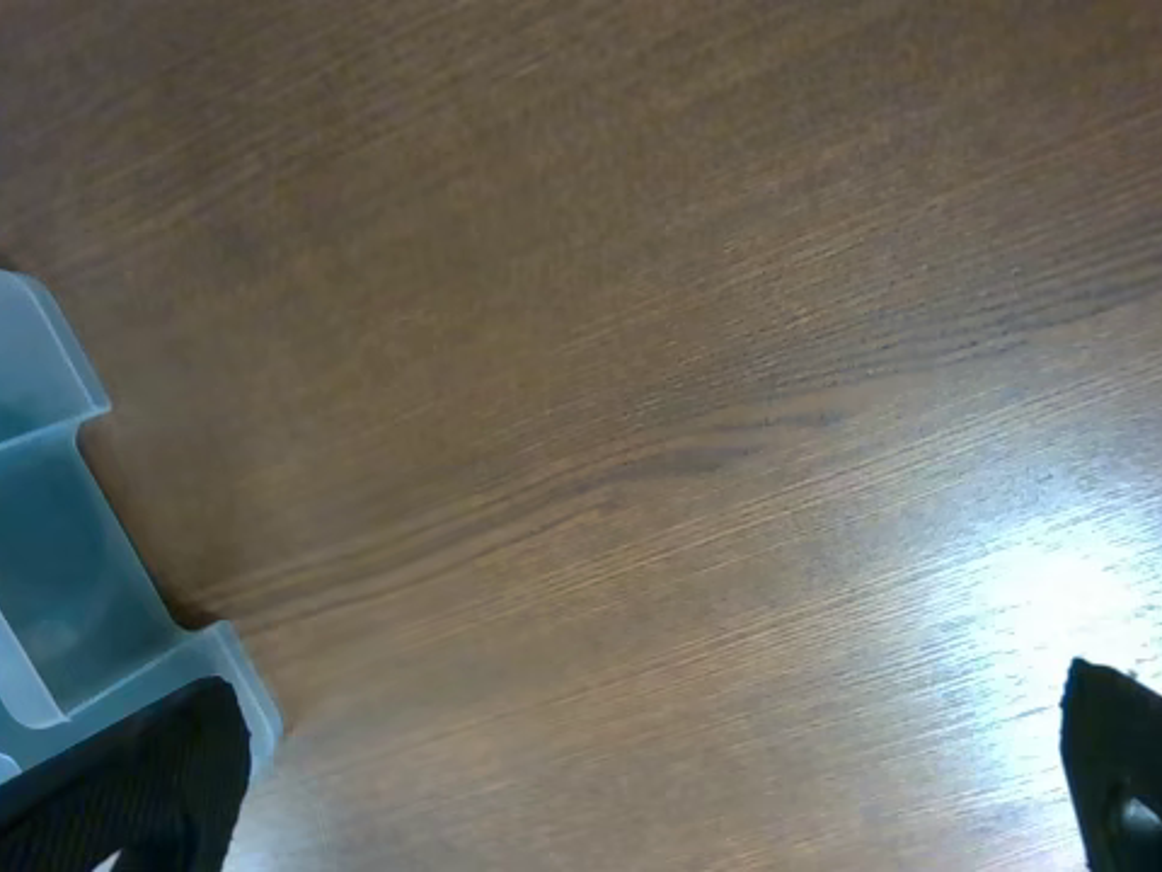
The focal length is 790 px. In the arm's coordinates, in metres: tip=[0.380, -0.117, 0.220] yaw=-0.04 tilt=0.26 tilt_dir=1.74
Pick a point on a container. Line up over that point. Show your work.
Container: pixel (27, 643)
Going straight down, the gripper lands at: (653, 422)
Offset right in the picture ≈ -0.207 m
Offset up in the picture ≈ -0.064 m
Picture right, in the arm's axes = (cos(yaw), sin(yaw)) = (cos(-0.04), sin(-0.04)) = (0.999, -0.040)
Picture up, in the arm's axes = (-sin(yaw), cos(yaw)) = (0.040, 0.999)
Move = offset right × picture right + offset up × picture up = -0.207 × (0.999, -0.040) + (-0.064) × (0.040, 0.999) = (-0.209, -0.056) m
New position = tip + move = (0.380, -0.117) + (-0.209, -0.056) = (0.171, -0.173) m
Length of the move = √((-0.209)² + (-0.056)²) = 0.216 m
Lined up already (within 0.02 m)? 0.216 ≥ 0.02, so no
